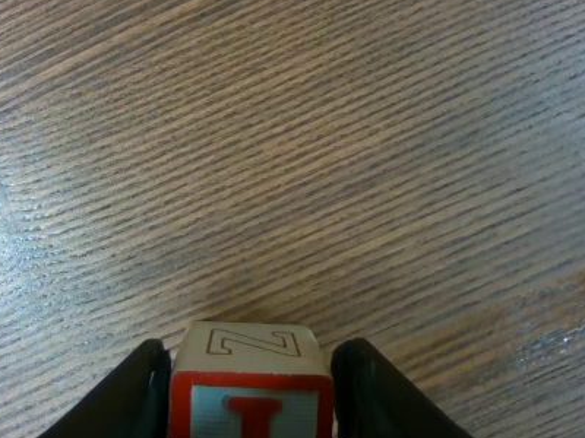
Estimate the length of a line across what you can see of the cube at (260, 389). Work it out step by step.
Real size ~ 2.8 cm
Opposite edges: (171, 389), (332, 389)
Apparent size = 332 - 171 = 161 px
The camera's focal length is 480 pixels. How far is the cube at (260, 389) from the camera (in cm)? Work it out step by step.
Depth = focal length * real size / apparent size = 480 * 2.8 / 161 = 8.3 cm
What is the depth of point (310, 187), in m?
0.115
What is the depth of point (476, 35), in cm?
11.5
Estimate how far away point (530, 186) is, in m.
0.116
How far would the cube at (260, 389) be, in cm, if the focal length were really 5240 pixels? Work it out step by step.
Depth = focal length * real size / apparent size = 5240 * 2.8 / 161 = 91.1 cm
